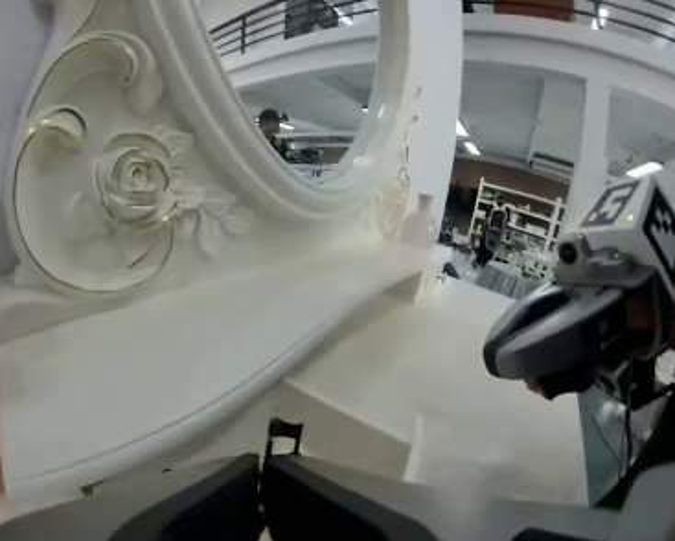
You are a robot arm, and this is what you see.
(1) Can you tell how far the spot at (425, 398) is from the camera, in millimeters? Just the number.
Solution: 286
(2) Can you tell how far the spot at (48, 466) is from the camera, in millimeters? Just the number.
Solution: 52
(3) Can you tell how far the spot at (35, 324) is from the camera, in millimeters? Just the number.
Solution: 114
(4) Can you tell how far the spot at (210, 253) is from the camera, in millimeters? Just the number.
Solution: 245
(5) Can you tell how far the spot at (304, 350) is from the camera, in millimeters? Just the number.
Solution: 182
